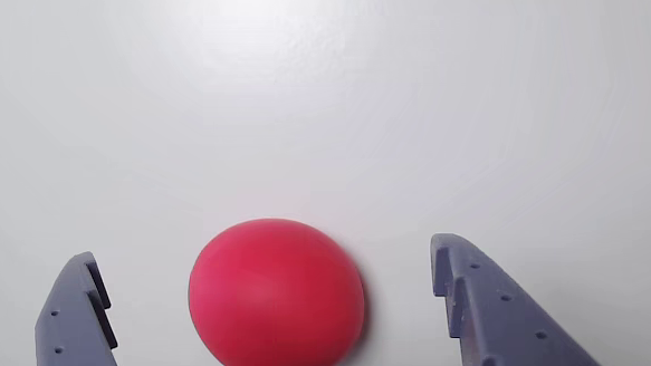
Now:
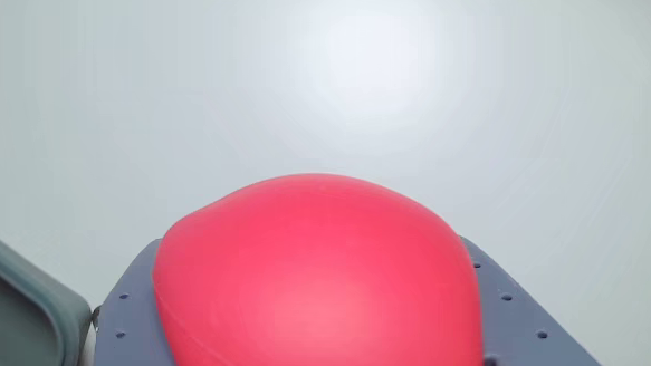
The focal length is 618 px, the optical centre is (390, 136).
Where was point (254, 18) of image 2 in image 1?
[29, 34]
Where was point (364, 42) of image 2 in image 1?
[137, 9]
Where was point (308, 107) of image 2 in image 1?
[103, 106]
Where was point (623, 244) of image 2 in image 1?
[531, 132]
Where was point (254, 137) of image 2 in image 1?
[65, 162]
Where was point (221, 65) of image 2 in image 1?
[15, 98]
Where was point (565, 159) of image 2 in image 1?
[414, 50]
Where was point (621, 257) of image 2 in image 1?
[533, 148]
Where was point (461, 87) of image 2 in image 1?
[256, 13]
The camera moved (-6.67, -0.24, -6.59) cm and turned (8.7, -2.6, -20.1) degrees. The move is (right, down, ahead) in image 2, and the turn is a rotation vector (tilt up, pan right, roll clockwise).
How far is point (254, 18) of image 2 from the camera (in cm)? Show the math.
Match in image 1: (29, 34)
Lens distortion: too large to triangulate
Depth ≈ 32.3 cm
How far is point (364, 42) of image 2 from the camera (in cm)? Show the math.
Match in image 1: (137, 9)
Lens distortion: too large to triangulate
Depth ≈ 32.1 cm
